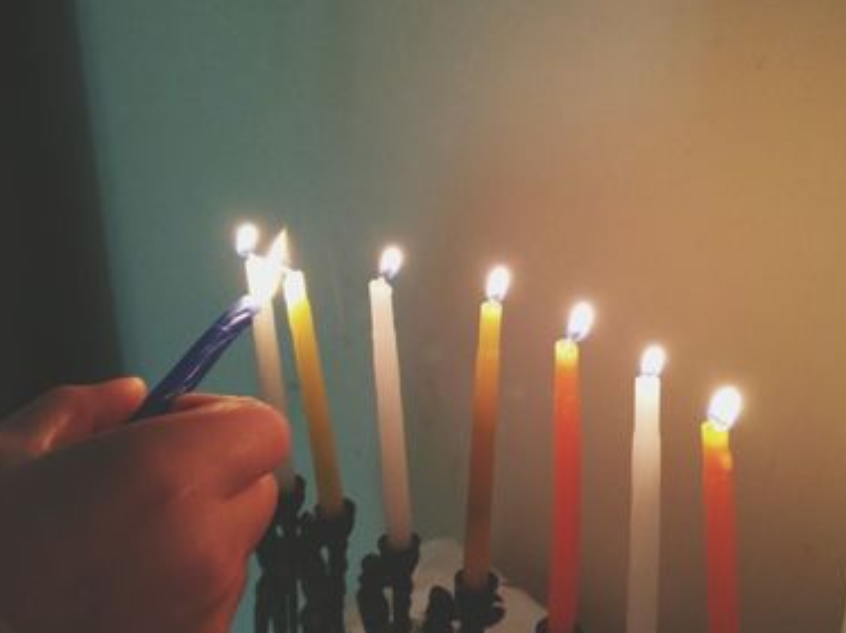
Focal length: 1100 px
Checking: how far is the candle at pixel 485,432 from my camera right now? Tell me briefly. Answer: Approximately 12.1 inches.
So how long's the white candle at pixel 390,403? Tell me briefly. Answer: around 3.5 inches
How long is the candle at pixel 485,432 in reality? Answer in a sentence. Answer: It's 3.6 inches long.
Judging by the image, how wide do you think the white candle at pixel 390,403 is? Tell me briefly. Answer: Probably around 0.3 inches.
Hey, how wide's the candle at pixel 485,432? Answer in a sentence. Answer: It measures about 0.3 inches.
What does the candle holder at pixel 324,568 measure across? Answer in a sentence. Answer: It's about 0.6 inches across.
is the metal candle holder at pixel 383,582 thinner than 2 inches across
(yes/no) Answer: Yes
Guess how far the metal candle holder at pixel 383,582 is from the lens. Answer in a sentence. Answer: Its depth is about 13.1 inches.
